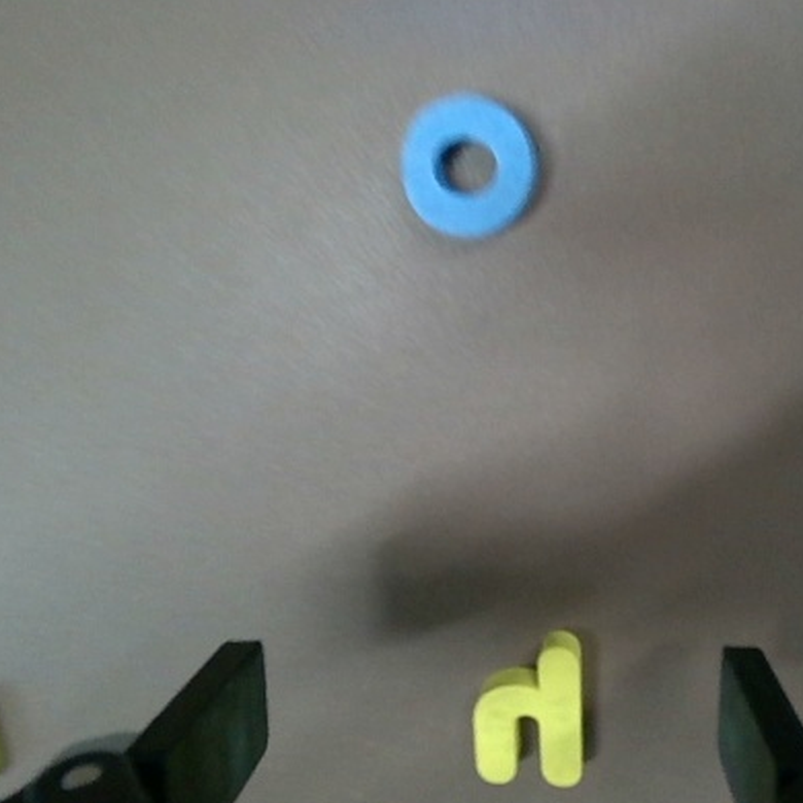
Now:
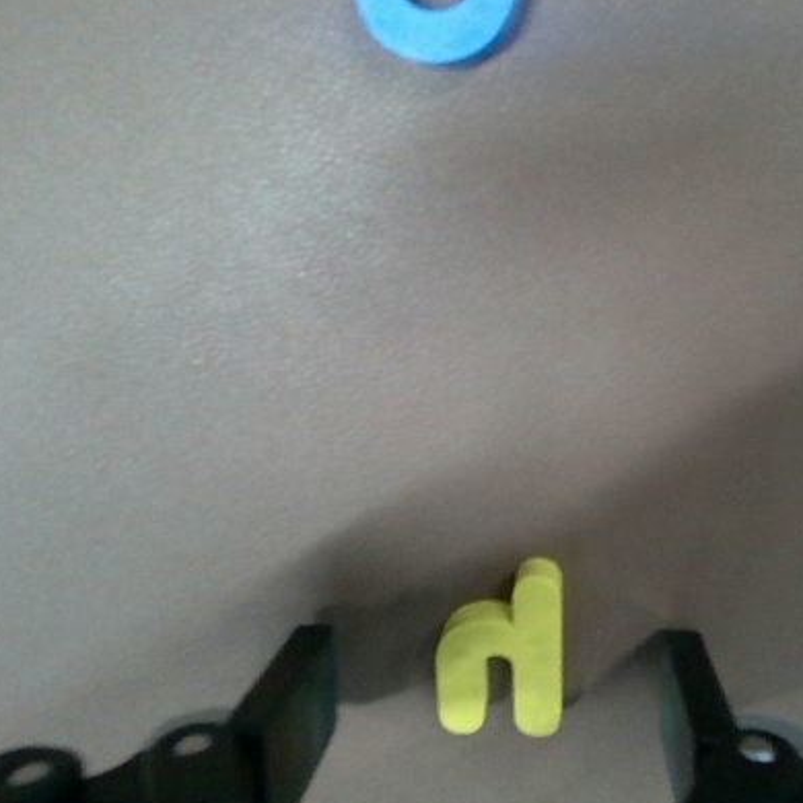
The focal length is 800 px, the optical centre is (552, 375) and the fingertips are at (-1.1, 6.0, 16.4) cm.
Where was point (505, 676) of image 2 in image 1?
[533, 734]
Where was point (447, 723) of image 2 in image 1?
[484, 774]
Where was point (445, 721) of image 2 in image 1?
[483, 772]
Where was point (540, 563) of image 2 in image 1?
[562, 634]
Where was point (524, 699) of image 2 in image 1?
[549, 752]
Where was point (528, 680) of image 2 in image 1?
[552, 736]
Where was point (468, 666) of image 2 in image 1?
[501, 724]
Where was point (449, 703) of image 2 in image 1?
[486, 756]
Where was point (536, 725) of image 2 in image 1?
[561, 776]
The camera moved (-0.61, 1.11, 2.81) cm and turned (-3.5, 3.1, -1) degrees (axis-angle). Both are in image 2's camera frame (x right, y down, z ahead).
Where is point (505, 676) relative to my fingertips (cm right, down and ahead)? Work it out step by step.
Same point in image 1: (533, 734)
Lens distortion: small
Without the rotation = (533, 734) rotated by (3.5, -3.1, 1) degrees = (485, 677)
Parallax in x = 485 − 505 = -20 px
Pixels from centre = 485 − 552 = -67 px
Depth = (focal length × move right − pixels from centre × move ahead) ÷ parallax = (800 × (-0.61) − (-67) × 2.81) ÷ (-20) = (-488 − (-188.27)) ÷ (-20) = -299.73 ÷ (-20) = 15.0 cm
Right of the camera = (x − centre x) × depth ÷ focal length = (505 − 552) × 15.0 ÷ 800 = -0.9 cm
Down from the camera = (y − centre y) × depth ÷ focal length = (676 − 375) × 15.0 ÷ 800 = 5.6 cm
From the fingertips = (right, down, depth) − fingertips = (-0.9, 5.6, 15.0) − (-1.1, 6.0, 16.4) = (0.2, -0.4, -1.4) cm
Between the fingers? yes
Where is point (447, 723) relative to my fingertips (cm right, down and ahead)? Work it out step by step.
Same point in image 1: (484, 774)
Lens distortion: small, but the parallax is too slight for a reliable depth
Depth ≈ 14.8 cm
Right of the camera = (x − centre x) × depth ÷ focal length = (447 − 552) × 14.8 ÷ 800 = -1.9 cm
Down from the camera = (y − centre y) × depth ÷ focal length = (723 − 375) × 14.8 ÷ 800 = 6.4 cm
From the fingertips = (right, down, depth) − fingertips = (-1.9, 6.4, 14.8) − (-1.1, 6.0, 16.4) = (-0.8, 0.4, -1.6) cm
Between the fingers? yes
